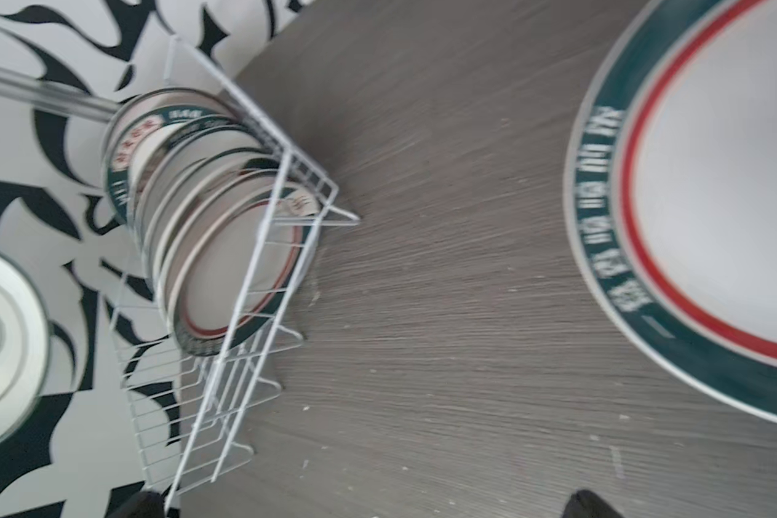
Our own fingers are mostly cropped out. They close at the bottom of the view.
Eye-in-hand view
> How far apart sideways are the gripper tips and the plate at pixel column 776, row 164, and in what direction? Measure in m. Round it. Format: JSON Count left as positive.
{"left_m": -0.17}
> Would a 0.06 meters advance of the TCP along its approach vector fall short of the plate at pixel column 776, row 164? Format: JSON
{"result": true}
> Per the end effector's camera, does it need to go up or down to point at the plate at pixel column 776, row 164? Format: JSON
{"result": "up"}
